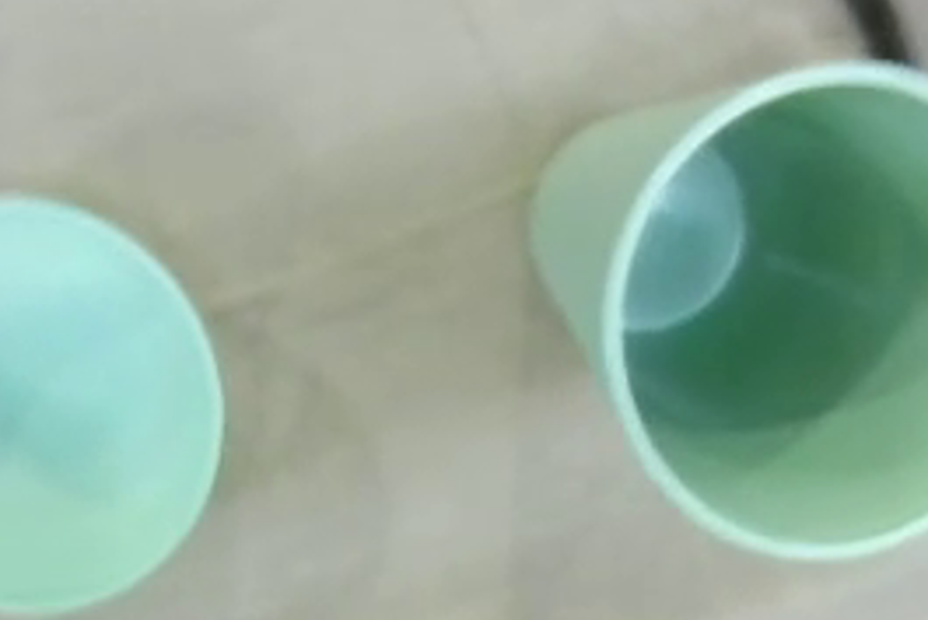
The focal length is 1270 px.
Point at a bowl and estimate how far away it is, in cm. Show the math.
Location: (8, 401)
Opposite edges: (14, 197), (14, 614)
Size in pixels = 614 - 197 = 417 px
Actual size: about 11.3 cm
Depth = focal length * actual size / size in pixels = 1270 * 11.3 / 417 = 34.4 cm
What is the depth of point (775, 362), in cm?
30.3
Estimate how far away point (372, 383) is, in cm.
37.3
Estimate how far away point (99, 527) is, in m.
0.354
